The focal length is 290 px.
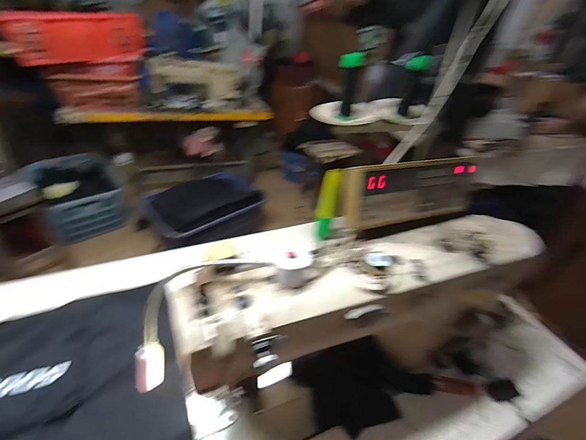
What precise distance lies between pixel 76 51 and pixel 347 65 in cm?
124.1

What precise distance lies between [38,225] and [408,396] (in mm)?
1598

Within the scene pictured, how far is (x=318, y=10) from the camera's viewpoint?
2.37 meters

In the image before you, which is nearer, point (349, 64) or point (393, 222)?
point (393, 222)

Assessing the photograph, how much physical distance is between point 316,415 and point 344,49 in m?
2.76

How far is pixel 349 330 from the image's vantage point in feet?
1.04

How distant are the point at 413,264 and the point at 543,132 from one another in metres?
1.63

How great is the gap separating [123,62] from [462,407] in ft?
5.10

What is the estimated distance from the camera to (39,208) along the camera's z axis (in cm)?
129.0

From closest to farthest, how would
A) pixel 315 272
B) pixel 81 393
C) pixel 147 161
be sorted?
pixel 315 272 → pixel 81 393 → pixel 147 161

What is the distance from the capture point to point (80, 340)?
457mm

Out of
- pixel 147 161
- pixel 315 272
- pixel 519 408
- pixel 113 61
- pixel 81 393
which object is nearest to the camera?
pixel 315 272

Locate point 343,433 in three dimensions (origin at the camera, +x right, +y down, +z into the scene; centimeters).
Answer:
(7.1, 30.5, 41.1)

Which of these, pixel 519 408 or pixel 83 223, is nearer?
pixel 519 408

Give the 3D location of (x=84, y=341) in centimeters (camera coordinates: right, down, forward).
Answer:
(-33.1, 19.2, 45.7)

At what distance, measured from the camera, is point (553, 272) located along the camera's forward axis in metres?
1.17

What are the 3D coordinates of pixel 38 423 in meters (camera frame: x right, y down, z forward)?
(-0.320, 0.256, 0.363)

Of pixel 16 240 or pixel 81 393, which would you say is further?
pixel 16 240

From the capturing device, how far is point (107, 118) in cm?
132.7

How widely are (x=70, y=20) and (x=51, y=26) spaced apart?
0.247 ft

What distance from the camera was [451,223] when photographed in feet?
1.46

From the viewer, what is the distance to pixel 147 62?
132.1 centimetres

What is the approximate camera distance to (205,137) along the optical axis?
1.58 meters
